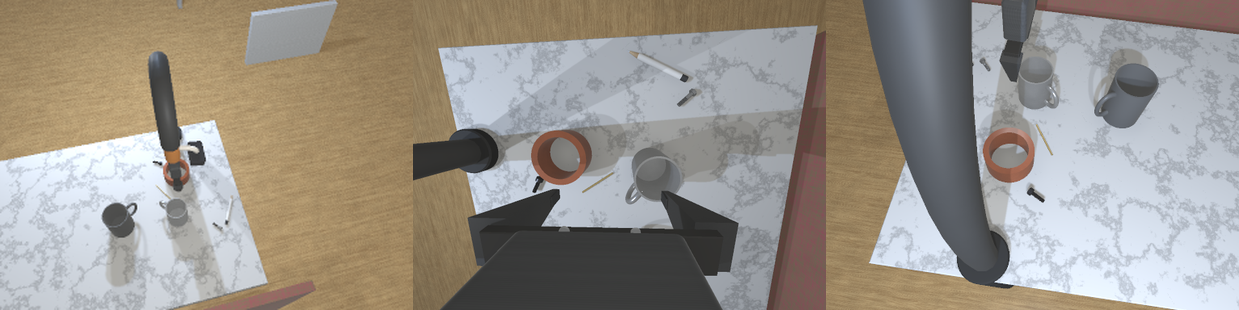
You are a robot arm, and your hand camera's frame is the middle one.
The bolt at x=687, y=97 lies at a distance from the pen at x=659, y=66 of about 7 cm.
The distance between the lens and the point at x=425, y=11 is 97 cm.
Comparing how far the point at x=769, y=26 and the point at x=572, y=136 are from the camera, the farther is the point at x=769, y=26.
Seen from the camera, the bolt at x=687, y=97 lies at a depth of 28 cm.
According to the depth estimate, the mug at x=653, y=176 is 32 cm from the camera.
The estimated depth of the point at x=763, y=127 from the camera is 30 cm.
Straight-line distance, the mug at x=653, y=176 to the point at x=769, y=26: 129 cm.
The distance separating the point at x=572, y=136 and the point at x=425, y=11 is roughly 159 cm.
